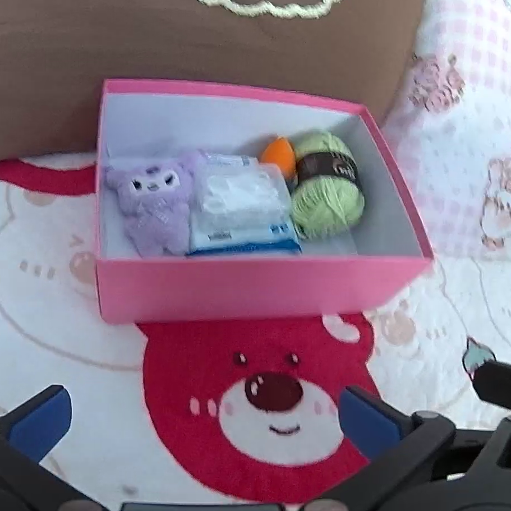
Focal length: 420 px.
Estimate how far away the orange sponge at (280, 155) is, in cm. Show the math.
True span ≈ 3.7 cm
Edges: (266, 146), (295, 164)
Apparent span = sqrt((295 - 266)^2 + (164 - 146)^2) = 34 px
Distance from the camera = focal length * true span / apparent span = 420 * 3.7 / 34 = 45.7 cm
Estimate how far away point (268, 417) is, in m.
0.348
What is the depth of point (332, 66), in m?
0.382
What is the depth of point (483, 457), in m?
0.067
